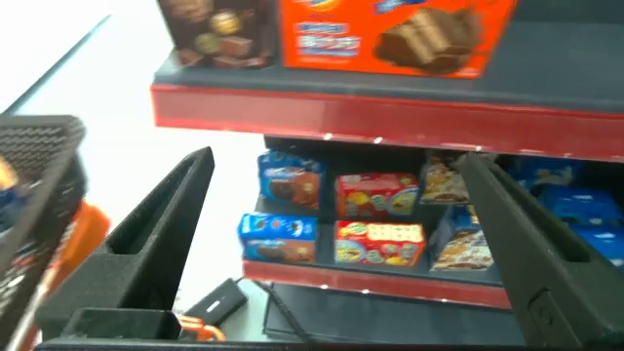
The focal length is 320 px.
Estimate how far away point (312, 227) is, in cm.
55.8
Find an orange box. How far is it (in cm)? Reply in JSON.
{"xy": [395, 37], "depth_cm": 26.4}
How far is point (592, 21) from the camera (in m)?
0.348
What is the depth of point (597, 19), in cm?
34.9
